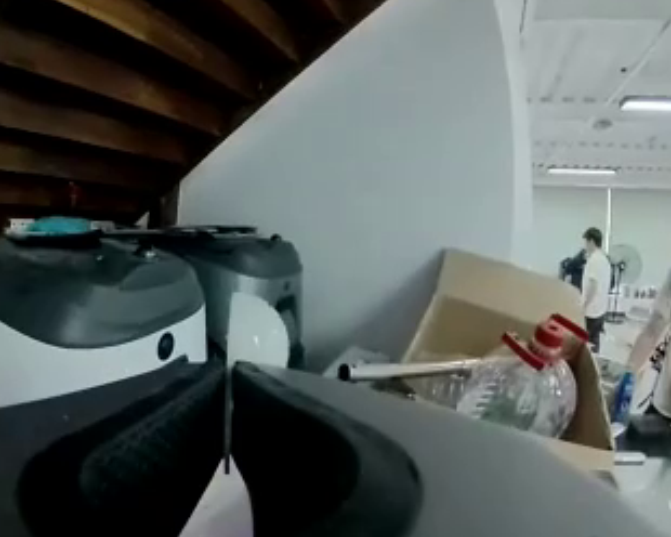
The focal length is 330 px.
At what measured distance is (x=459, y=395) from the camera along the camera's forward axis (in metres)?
0.862

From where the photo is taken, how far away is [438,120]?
1297 millimetres

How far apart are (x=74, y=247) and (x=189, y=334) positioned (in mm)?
299

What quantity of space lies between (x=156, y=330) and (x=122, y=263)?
0.446ft

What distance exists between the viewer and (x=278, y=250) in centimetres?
116.9

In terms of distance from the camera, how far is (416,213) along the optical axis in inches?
54.32

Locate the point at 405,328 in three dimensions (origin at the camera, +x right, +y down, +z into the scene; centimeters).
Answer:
(29.6, 25.0, 143.6)

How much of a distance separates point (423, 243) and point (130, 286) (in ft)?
3.812

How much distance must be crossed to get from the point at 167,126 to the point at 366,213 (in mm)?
1067

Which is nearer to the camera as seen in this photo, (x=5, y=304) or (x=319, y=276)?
(x=5, y=304)

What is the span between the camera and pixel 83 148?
113.7cm

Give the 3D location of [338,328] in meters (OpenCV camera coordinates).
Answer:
(0.018, 0.267, 1.518)

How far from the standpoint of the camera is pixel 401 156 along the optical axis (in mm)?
1358

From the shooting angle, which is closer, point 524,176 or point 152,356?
point 152,356

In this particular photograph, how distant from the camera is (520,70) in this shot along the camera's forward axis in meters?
1.658

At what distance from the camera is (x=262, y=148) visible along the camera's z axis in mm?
1522

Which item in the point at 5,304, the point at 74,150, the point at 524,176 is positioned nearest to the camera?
the point at 5,304

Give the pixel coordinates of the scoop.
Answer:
(254, 332)
